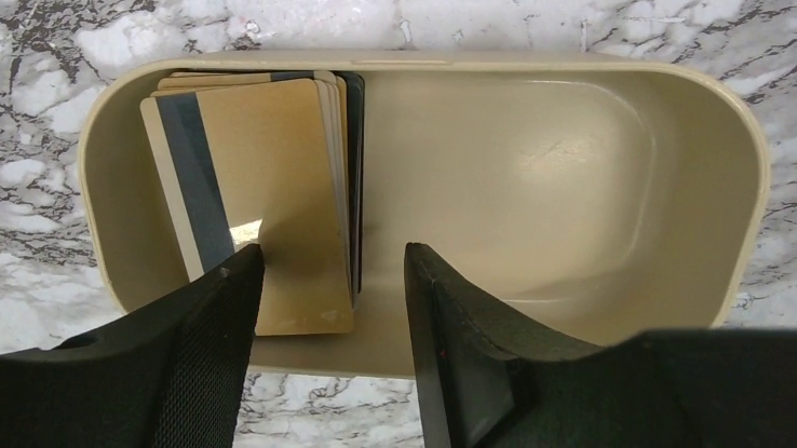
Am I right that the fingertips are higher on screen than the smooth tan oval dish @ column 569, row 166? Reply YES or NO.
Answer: NO
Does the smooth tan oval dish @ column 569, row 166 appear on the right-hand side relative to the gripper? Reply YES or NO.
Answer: YES
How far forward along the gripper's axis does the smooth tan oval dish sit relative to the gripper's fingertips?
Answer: Roughly 3 centimetres
